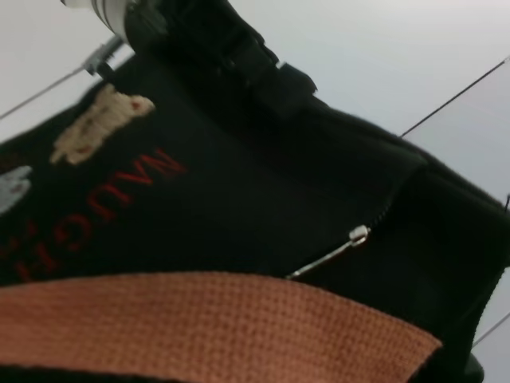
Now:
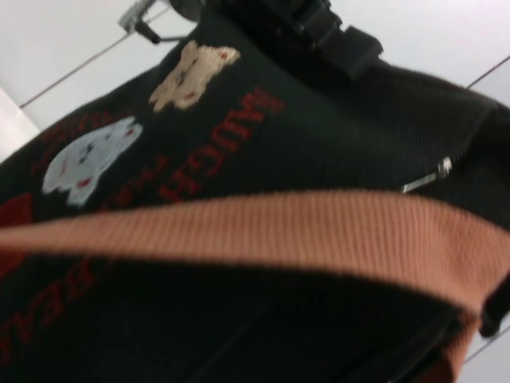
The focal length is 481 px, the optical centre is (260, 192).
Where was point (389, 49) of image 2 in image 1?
[338, 91]
